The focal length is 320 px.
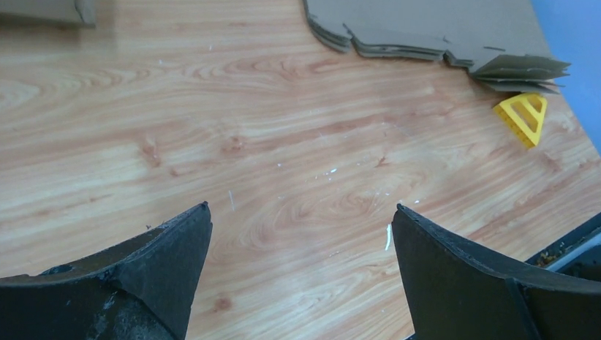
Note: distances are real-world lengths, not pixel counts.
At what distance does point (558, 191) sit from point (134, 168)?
64.8 centimetres

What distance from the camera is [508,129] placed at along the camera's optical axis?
0.542m

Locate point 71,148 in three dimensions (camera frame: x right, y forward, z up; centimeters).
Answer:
(-22.4, 30.9, 2.1)

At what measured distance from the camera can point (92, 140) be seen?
317 millimetres

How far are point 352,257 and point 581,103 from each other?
654 millimetres

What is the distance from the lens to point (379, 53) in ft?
1.575

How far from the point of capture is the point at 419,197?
1.399 ft

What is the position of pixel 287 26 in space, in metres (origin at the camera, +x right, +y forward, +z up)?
(-0.018, 0.456, 0.206)

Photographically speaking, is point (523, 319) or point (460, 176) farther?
point (460, 176)

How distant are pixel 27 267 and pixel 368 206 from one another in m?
0.343

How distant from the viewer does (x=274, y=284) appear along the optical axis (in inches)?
12.84

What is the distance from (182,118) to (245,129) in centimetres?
7.1

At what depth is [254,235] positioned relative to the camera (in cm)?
33.7

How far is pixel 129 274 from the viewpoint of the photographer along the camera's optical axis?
3.10 inches

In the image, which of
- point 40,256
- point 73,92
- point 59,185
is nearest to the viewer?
point 40,256

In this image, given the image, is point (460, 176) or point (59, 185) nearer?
point (59, 185)

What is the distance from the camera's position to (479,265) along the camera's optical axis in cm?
8.1

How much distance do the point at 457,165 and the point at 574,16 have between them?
0.483m

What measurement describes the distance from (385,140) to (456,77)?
21.7cm

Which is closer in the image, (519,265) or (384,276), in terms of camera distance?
(519,265)

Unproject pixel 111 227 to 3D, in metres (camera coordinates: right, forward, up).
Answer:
(-0.178, 0.296, -0.054)

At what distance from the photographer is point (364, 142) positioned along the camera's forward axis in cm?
42.9

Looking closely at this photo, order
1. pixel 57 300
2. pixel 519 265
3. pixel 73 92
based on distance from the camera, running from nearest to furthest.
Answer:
pixel 57 300 < pixel 519 265 < pixel 73 92
